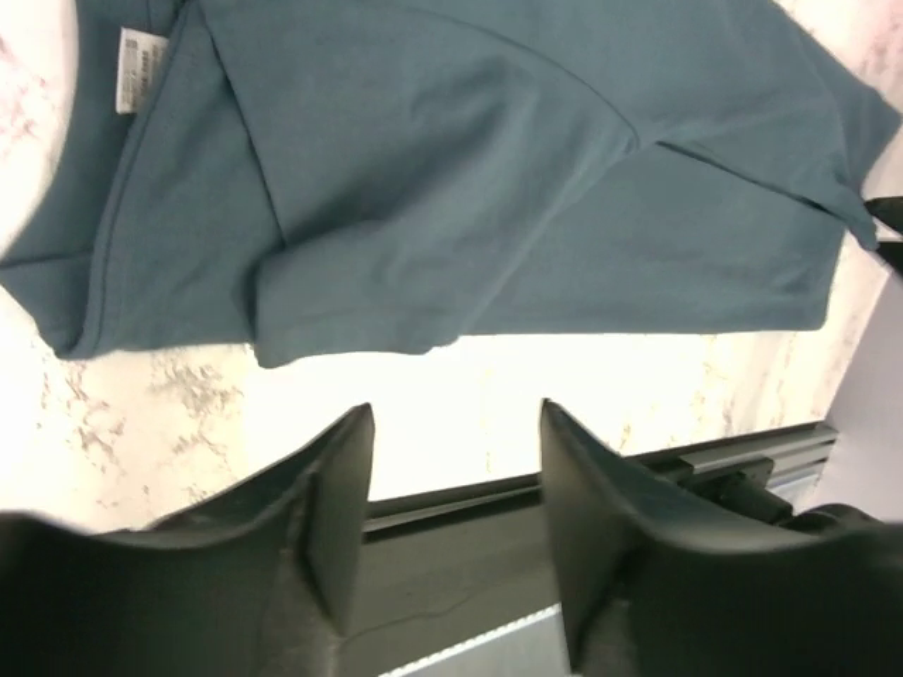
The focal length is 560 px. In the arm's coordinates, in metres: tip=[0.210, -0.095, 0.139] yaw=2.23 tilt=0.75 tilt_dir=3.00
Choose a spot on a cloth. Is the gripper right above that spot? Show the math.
Cloth: at (343, 175)
Spot straight below the gripper: (298, 294)
Gap right in the picture ≈ 0.027 m
Gap up in the picture ≈ 0.050 m
Picture right, in the arm's axes = (cos(yaw), sin(yaw)) = (cos(2.23), sin(2.23)) = (-0.612, 0.790)
Picture up, in the arm's axes = (-sin(yaw), cos(yaw)) = (-0.790, -0.612)
Move = gap right × picture right + gap up × picture up = 0.027 × (-0.612, 0.790) + 0.050 × (-0.790, -0.612) = (-0.056, -0.009) m
Goal = tip + move = (0.210, -0.095) + (-0.056, -0.009) = (0.154, -0.104) m
Distance to move = √((-0.056)² + (-0.009)²) = 0.057 m
Lined up (within 0.02 m)? 0.057 ≥ 0.02, so no
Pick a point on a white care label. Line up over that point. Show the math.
White care label: at (143, 50)
Spot straight below the gripper: (298, 294)
Gap right in the picture ≈ -0.044 m
Gap up in the picture ≈ 0.096 m
Picture right, in the arm's axes = (cos(yaw), sin(yaw)) = (cos(2.23), sin(2.23)) = (-0.612, 0.790)
Picture up, in the arm's axes = (-sin(yaw), cos(yaw)) = (-0.790, -0.612)
Move = gap right × picture right + gap up × picture up = -0.044 × (-0.612, 0.790) + 0.096 × (-0.790, -0.612) = (-0.049, -0.094) m
Goal = tip + move = (0.210, -0.095) + (-0.049, -0.094) = (0.161, -0.189) m
Distance to move = √((-0.049)² + (-0.094)²) = 0.106 m
Already lined up (within 0.02 m)? 0.106 ≥ 0.02, so no
